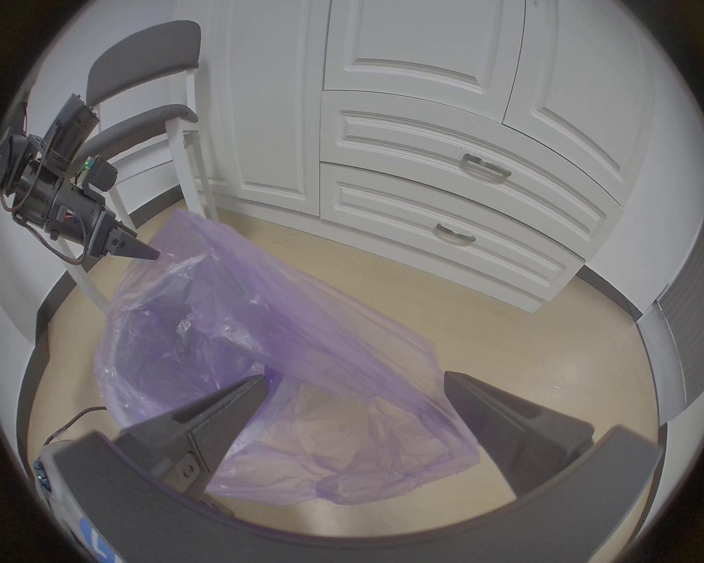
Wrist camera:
1. how far between the surface at (420, 165) and the surface at (333, 131)
Roughly is fine.
227 mm
2. Which has more distance from the camera: the surface at (391, 145) or the surface at (320, 240)?
the surface at (320, 240)
3. How far does the surface at (433, 236) lie from the point of view of this shot? Roughly is fine.
488 mm
4. What is the depth value of the surface at (520, 211)? Roughly is fine.
334 mm
5. Estimate the camera's range to the surface at (420, 165). Roughly is fine.
376 mm
6. distance the surface at (374, 131) and the surface at (433, 236)
Roughly is fine.
306 mm
7. the depth at the surface at (333, 131)? Roughly is fine.
390 mm
8. How far away from the viewer does the surface at (374, 131) sit? Roughly is fine.
359 mm
